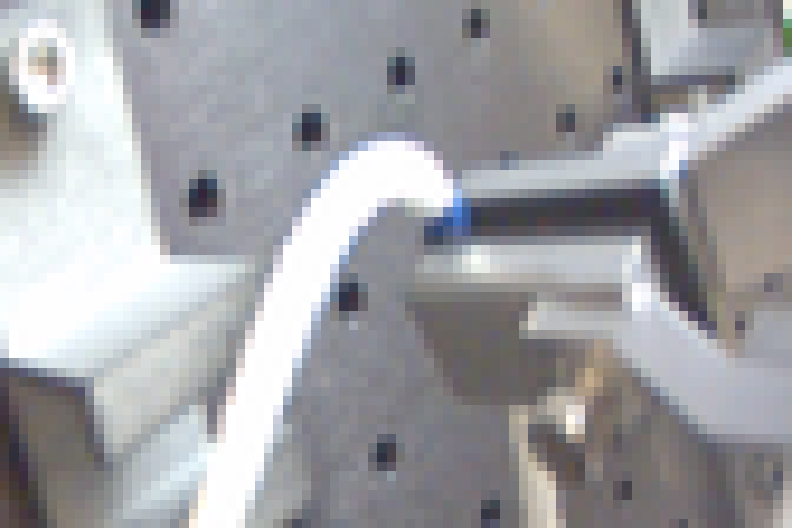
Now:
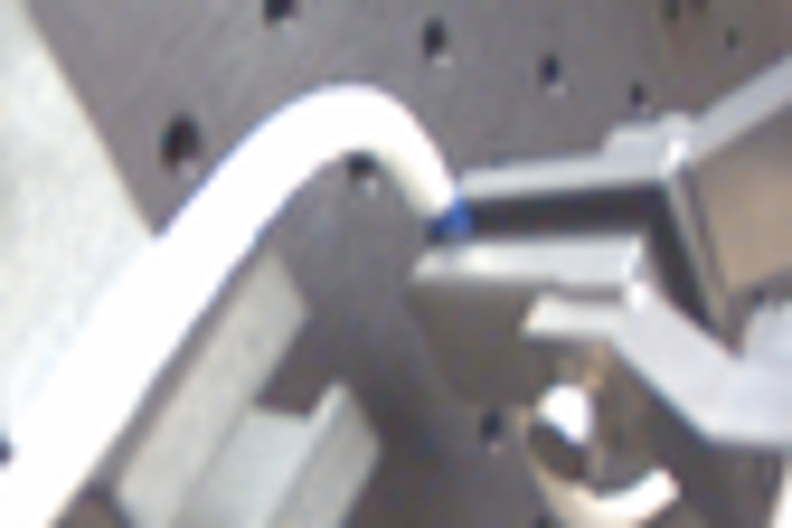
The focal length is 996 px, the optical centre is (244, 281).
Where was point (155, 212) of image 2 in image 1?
[172, 239]
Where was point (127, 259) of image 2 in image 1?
[138, 258]
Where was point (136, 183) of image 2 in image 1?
[160, 211]
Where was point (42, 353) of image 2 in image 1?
[51, 297]
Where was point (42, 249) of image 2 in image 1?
[72, 214]
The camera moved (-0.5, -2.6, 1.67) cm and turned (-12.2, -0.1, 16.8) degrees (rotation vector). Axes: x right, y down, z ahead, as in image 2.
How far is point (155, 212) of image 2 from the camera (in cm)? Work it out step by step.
Match in image 1: (172, 239)
Lens distortion: too large to triangulate
Depth ≈ 13.4 cm
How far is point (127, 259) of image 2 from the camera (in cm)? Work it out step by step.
Match in image 1: (138, 258)
Lens distortion: small
With the camera's turn undone = (138, 258) rotated by (12.2, 0.1, -16.8) degrees = (104, 77)
Disparity in y = 77 − 259 = -182 px
Pixels from centre = 77 − 281 = -204 px
Depth = (focal length × move down − pixels from centre × move ahead) / disparity = (996 × (-2.6) − (-204) × 1.67) / (-182) = (-2589.6 − (-340.68)) / (-182) = -2248.92 / (-182) = 12.4 cm
